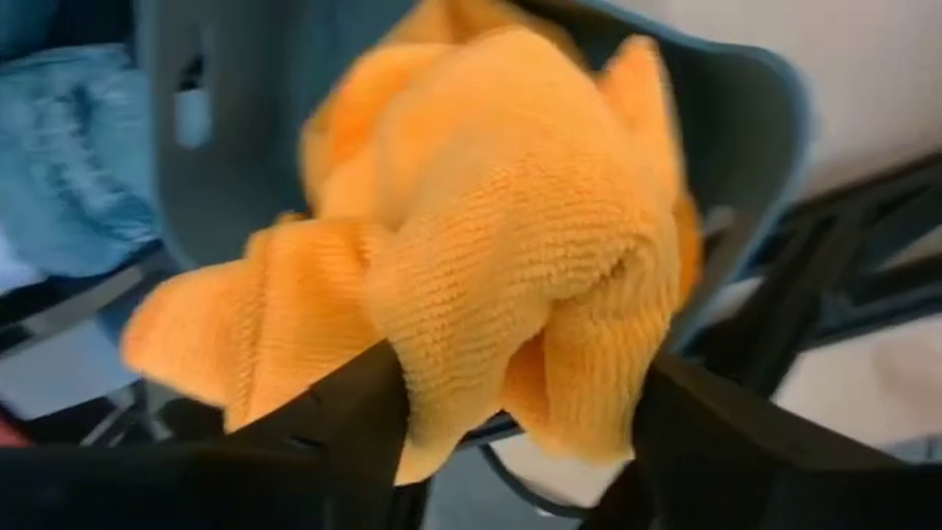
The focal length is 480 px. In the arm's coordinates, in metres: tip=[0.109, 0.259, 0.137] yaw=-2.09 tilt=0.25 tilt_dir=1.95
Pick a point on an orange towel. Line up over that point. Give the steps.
Orange towel: pixel (501, 318)
Going straight down, the gripper lands at: (519, 348)
Offset right in the image ≈ -0.003 m
Offset up in the image ≈ 0.023 m
Image right, in the arm's axes = (cos(yaw), sin(yaw)) = (cos(-2.09), sin(-2.09)) = (-0.496, -0.868)
Image up, in the arm's axes = (-sin(yaw), cos(yaw)) = (0.868, -0.496)
Move = offset right × image right + offset up × image up = -0.003 × (-0.496, -0.868) + 0.023 × (0.868, -0.496) = (0.021, -0.009) m
Goal = tip + move = (0.109, 0.259) + (0.021, -0.009) = (0.130, 0.250) m
Length of the move = √(0.021² + (-0.009)²) = 0.023 m
Lined up before the move (within 0.02 m)? 0.023 ≥ 0.02, so no
